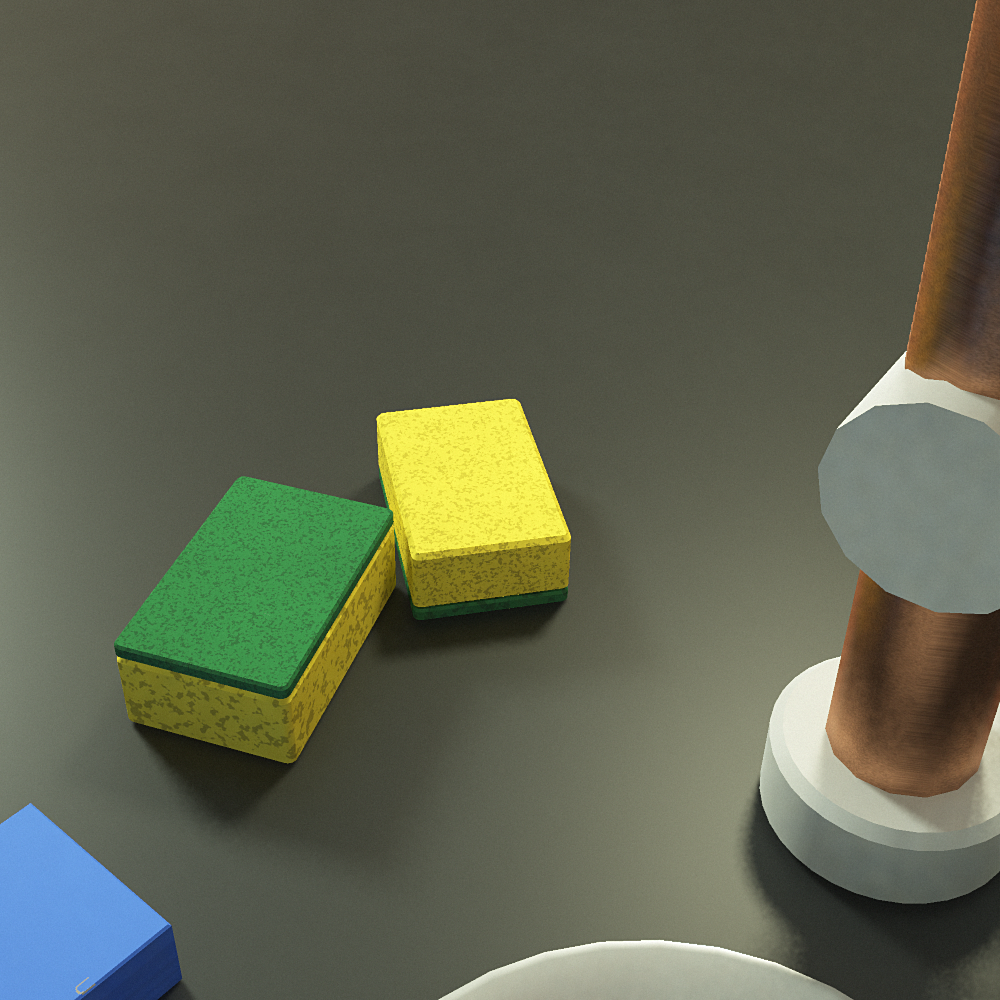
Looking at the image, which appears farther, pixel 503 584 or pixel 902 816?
pixel 503 584

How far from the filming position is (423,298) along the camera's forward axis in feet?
2.58

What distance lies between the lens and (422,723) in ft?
1.83

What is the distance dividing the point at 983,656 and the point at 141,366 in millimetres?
438

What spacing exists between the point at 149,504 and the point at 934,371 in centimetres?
36.7

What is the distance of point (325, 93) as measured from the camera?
3.202 ft

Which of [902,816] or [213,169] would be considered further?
[213,169]

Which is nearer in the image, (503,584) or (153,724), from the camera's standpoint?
(153,724)

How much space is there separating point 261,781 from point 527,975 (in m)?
0.13

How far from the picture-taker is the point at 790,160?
91.3 centimetres

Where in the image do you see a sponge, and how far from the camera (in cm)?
(259, 618), 54.2 cm

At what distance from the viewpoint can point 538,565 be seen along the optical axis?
594 millimetres

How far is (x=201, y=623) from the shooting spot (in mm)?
540

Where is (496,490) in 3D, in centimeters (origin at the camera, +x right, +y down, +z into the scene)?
(-0.1, -0.4, 61.0)

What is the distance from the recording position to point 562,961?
458 mm

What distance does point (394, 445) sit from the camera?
0.63m

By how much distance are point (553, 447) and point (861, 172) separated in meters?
0.33

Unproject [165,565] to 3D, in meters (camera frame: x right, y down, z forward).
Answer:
(-0.137, 0.027, 0.623)
